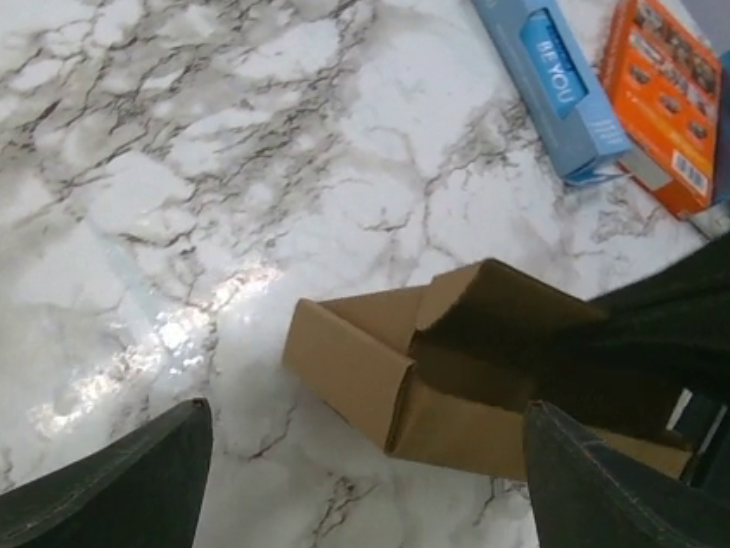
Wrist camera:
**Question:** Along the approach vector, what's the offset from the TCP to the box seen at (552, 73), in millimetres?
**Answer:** 309 mm

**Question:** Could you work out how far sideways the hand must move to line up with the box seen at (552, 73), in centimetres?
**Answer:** right 10 cm

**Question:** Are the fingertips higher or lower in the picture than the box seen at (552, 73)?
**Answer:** lower

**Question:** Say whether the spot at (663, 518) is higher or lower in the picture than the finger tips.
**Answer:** lower

